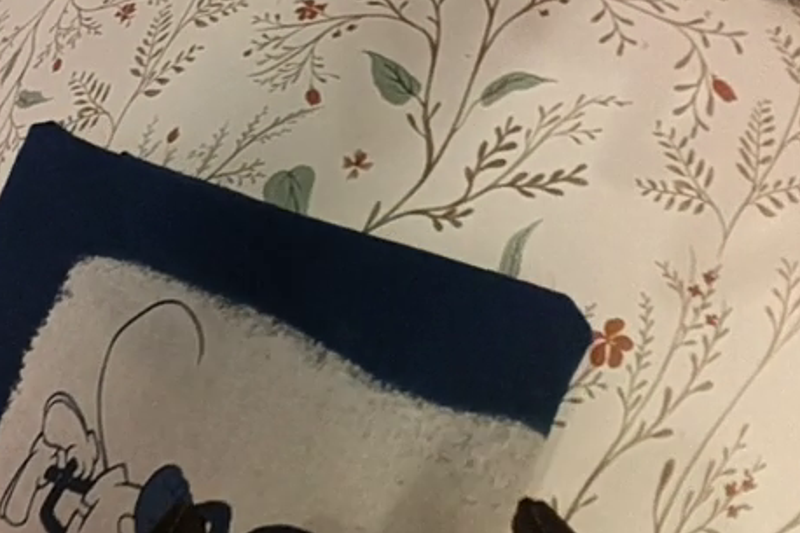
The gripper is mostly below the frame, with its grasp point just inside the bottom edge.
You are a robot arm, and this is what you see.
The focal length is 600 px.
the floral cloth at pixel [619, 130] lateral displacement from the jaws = 0.086 m right
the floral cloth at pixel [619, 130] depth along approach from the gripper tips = 0.118 m
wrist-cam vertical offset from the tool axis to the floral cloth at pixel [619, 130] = 0.038 m up
